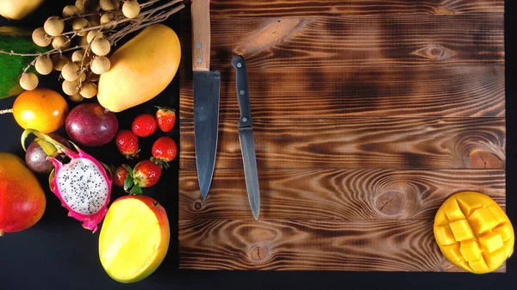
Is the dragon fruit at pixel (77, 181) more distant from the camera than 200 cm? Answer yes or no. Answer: no
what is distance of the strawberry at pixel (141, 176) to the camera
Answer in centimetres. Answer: Somewhere near 102.0 cm.
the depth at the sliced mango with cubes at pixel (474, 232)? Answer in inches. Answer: Looks like 38.6 in.
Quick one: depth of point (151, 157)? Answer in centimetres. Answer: Approximately 104.0 cm.
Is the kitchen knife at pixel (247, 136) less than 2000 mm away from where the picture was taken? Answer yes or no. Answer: yes
